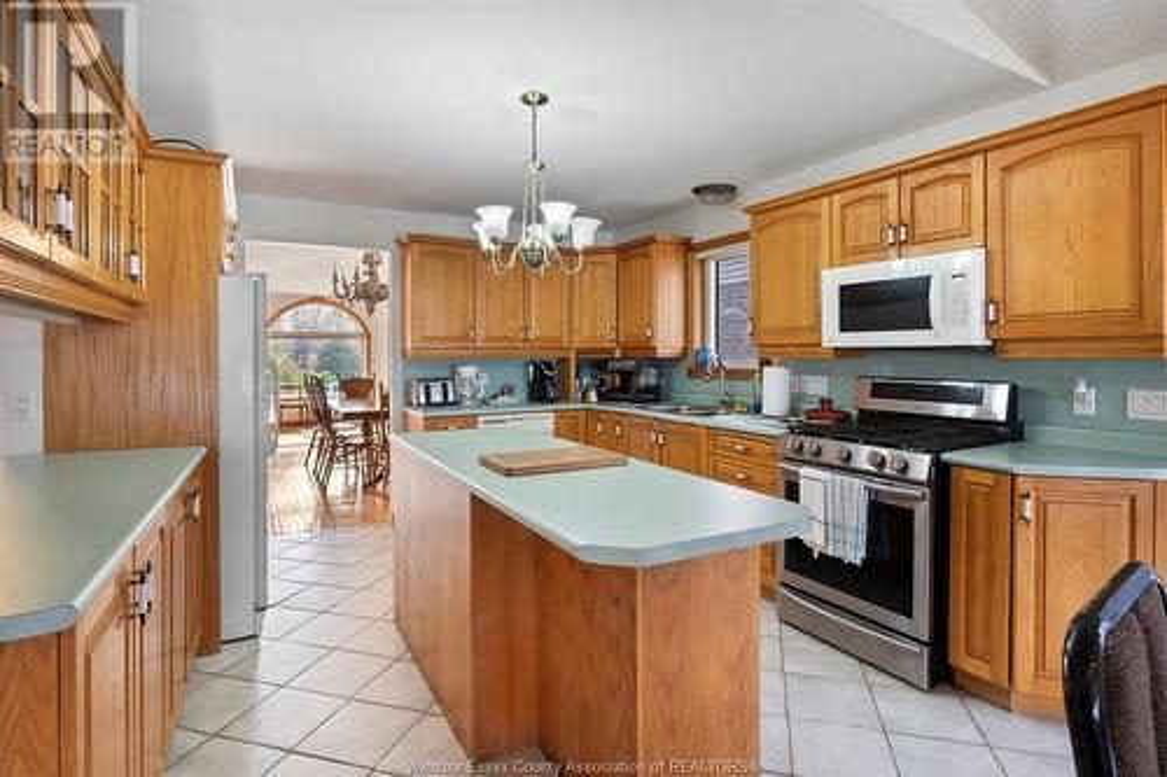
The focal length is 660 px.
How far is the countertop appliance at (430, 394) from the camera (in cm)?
494.5
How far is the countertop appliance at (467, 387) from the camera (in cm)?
511.7
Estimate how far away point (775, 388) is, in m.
3.95
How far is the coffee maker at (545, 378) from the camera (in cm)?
544.1
